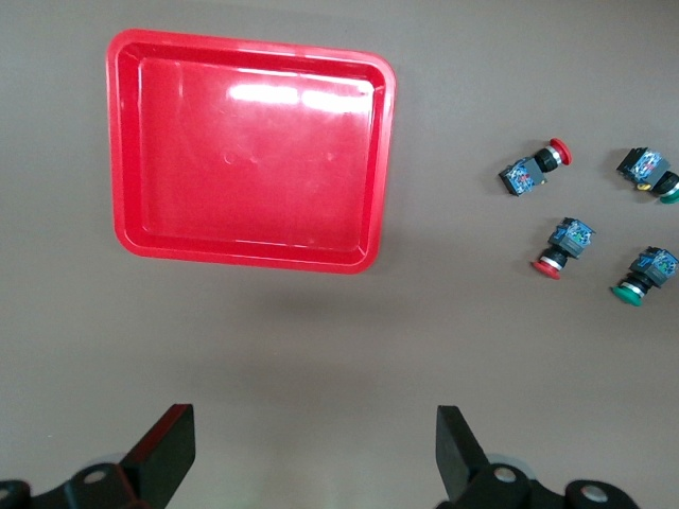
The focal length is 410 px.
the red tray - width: 33 cm
